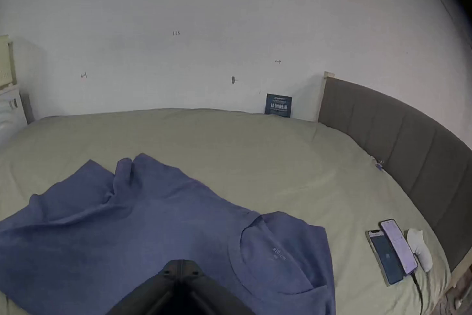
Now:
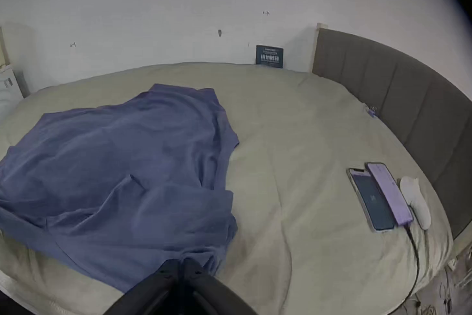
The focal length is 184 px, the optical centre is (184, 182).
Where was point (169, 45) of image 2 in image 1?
[183, 89]
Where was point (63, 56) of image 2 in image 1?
[72, 86]
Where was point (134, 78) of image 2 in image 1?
[150, 123]
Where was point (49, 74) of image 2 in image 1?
[56, 102]
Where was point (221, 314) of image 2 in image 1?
on the gripper
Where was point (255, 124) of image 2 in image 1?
[288, 193]
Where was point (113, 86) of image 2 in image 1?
[129, 130]
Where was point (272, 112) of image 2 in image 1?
[299, 177]
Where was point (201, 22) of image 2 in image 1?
[216, 68]
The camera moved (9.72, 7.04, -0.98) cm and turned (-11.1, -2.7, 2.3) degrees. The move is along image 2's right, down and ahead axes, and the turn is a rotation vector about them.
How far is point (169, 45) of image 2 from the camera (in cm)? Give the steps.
Same point in image 1: (183, 89)
Lens distortion: too large to triangulate
Estimated depth ≈ 89.2 cm
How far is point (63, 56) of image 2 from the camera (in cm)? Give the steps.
Same point in image 1: (72, 86)
Lens distortion: too large to triangulate
Estimated depth ≈ 92.4 cm
